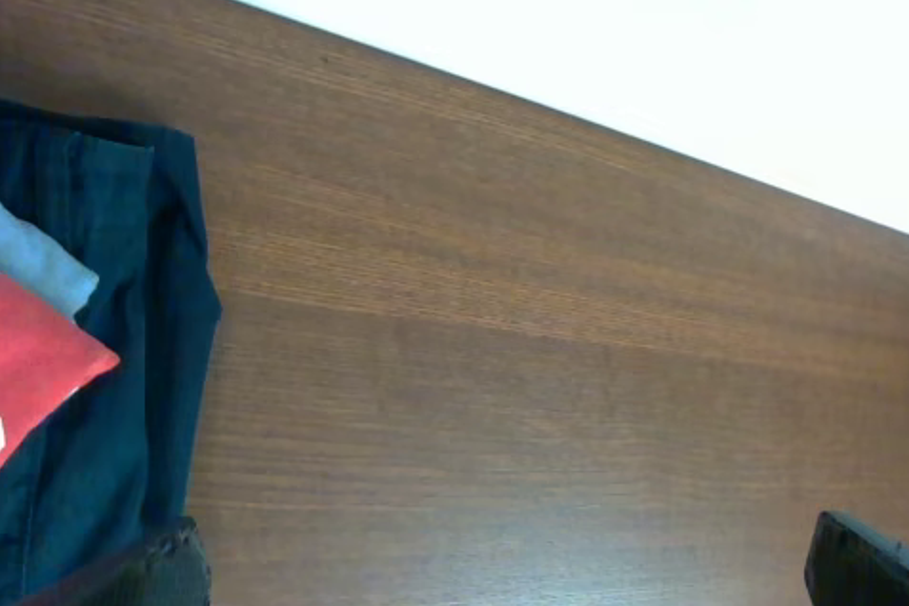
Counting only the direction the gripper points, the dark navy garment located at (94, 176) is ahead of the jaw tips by 0.16 metres.
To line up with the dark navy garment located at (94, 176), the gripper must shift left.
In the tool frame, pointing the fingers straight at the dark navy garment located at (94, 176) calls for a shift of 0.16 metres to the left and 0.02 metres up.
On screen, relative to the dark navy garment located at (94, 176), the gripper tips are lower.
